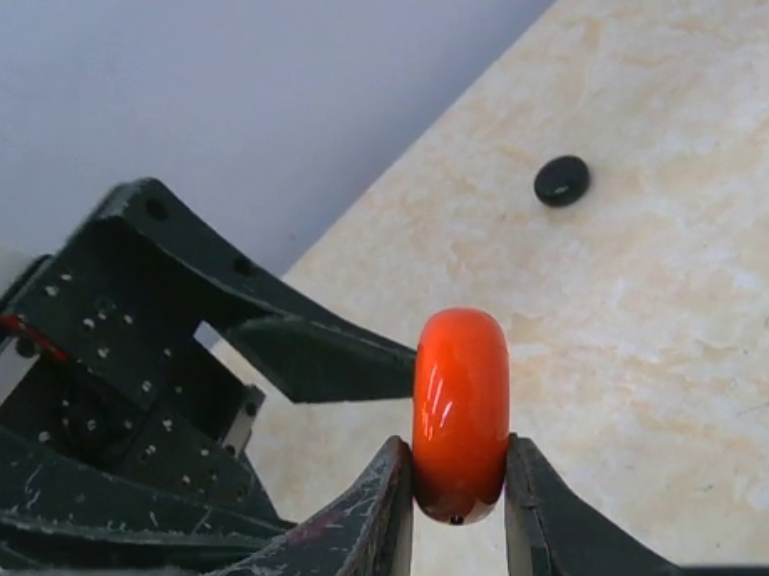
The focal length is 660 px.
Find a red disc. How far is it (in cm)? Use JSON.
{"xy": [463, 362], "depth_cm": 13.1}
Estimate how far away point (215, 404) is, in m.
0.231
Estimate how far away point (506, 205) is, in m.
0.600
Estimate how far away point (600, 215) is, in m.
0.532
